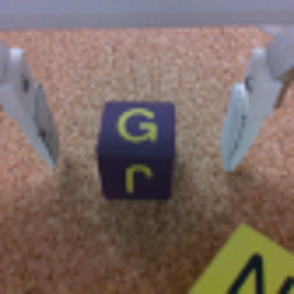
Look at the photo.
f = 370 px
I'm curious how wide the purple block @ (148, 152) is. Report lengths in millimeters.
29 millimeters wide.
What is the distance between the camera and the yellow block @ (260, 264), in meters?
0.115 meters or so.
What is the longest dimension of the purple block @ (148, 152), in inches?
It's 1.7 inches long.
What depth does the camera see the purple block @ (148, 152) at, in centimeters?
14.5 centimeters, roughly.
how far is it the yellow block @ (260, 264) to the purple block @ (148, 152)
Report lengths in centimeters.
Close to 5.8 centimeters.
